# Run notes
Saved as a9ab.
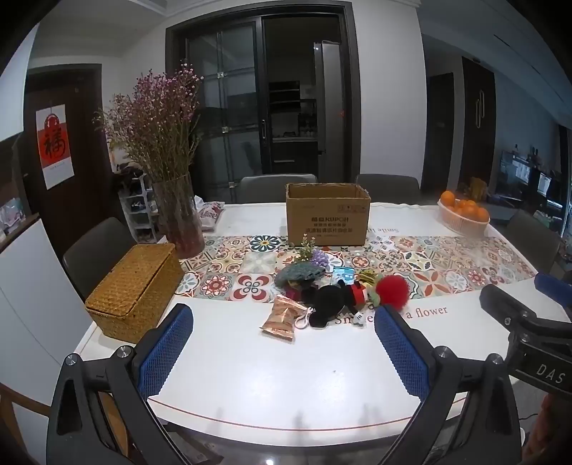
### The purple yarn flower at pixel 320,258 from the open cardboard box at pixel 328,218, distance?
133 mm

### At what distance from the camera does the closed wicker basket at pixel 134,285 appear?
382 mm

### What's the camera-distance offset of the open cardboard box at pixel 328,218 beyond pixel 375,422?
365 mm

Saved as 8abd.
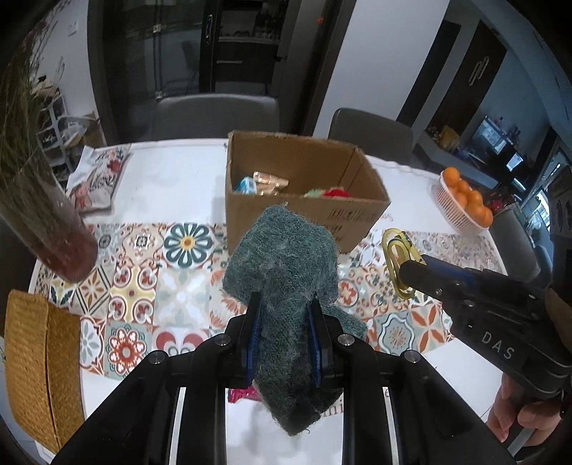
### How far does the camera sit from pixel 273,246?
125 mm

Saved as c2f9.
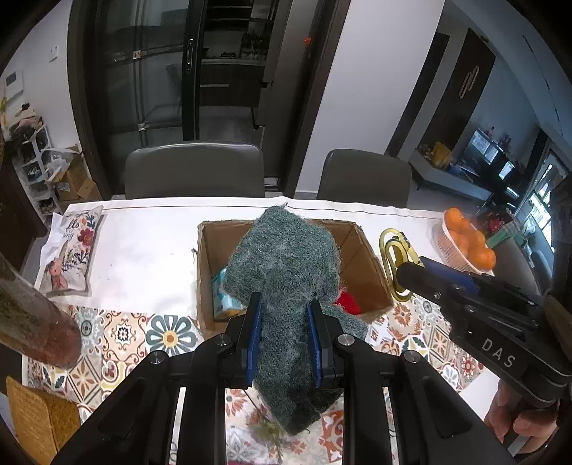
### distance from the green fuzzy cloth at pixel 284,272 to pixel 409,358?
74 mm

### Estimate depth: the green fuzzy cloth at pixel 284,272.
115 mm

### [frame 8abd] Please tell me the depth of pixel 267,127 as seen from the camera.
561 mm

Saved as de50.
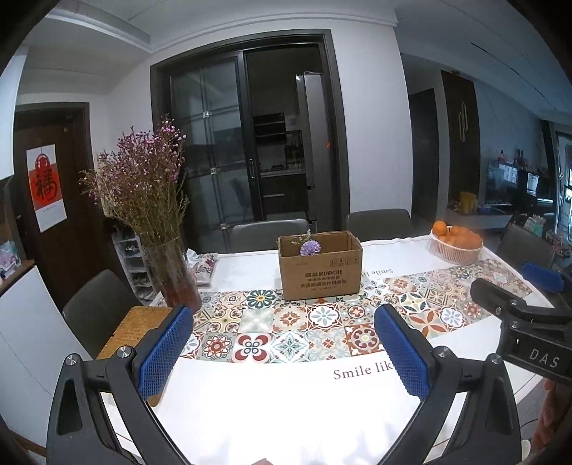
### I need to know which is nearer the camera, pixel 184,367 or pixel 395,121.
pixel 184,367

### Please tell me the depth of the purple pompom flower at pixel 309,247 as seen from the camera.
638 mm

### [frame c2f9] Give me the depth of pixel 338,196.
624 mm

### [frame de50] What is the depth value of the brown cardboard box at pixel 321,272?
599 mm

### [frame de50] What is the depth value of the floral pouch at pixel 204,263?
812 mm

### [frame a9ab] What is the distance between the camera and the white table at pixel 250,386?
301 mm

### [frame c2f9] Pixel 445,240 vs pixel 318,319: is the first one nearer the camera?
no

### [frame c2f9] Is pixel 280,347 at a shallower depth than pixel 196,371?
no

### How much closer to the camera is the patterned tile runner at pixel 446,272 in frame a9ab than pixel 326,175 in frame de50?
1354 mm

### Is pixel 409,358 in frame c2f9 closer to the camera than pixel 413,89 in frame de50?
yes

